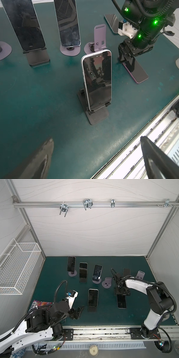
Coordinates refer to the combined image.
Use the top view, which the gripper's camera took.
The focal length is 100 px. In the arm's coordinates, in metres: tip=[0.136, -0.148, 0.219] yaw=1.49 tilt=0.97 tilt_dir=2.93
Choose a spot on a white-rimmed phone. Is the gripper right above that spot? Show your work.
White-rimmed phone: pixel (97, 80)
Where the gripper would land: (80, 143)
Error right in the image ≈ 0.023 m
Error up in the image ≈ 0.121 m
Image right, in the arm's axes = (cos(yaw), sin(yaw)) = (cos(1.49), sin(1.49)) = (0.081, 0.997)
Image up, in the arm's axes = (-sin(yaw), cos(yaw)) = (-0.997, 0.081)
Move = error right · image right + error up · image up = 0.023 · (0.081, 0.997) + 0.121 · (-0.997, 0.081) = (-0.119, 0.033) m
Goal = tip + move = (0.136, -0.148) + (-0.119, 0.033) = (0.017, -0.115) m
Distance to move = √((-0.119)² + 0.033²) = 0.123 m
Lined up (within 0.02 m)? 0.123 ≥ 0.02, so no
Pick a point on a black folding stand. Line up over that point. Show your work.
Black folding stand: pixel (97, 115)
Where the gripper would land: (80, 143)
Error right in the image ≈ 0.048 m
Error up in the image ≈ 0.072 m
Image right, in the arm's axes = (cos(yaw), sin(yaw)) = (cos(1.49), sin(1.49)) = (0.081, 0.997)
Image up, in the arm's axes = (-sin(yaw), cos(yaw)) = (-0.997, 0.081)
Move = error right · image right + error up · image up = 0.048 · (0.081, 0.997) + 0.072 · (-0.997, 0.081) = (-0.068, 0.054) m
Goal = tip + move = (0.136, -0.148) + (-0.068, 0.054) = (0.068, -0.094) m
Distance to move = √((-0.068)² + 0.054²) = 0.087 m
Lined up to begin with (within 0.02 m)? 0.087 ≥ 0.02, so no
